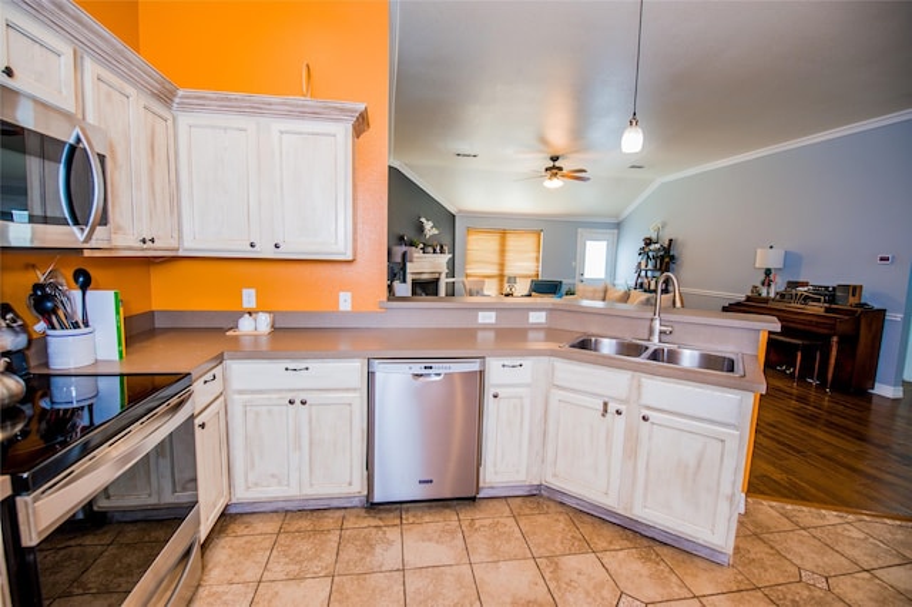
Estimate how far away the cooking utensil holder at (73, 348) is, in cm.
163.3
